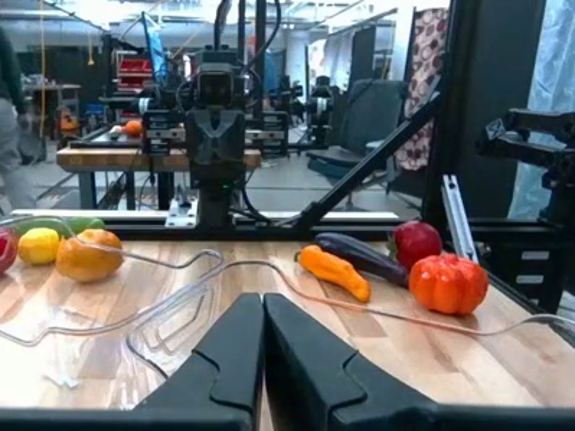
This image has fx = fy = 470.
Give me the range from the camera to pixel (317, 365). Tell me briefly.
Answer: I'd say 7.0 cm.
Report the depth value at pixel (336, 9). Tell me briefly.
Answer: Depth: 449.2 cm.
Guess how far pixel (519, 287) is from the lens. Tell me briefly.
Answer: It's roughly 85.6 cm from the lens.
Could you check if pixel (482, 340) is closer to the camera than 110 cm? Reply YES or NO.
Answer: YES
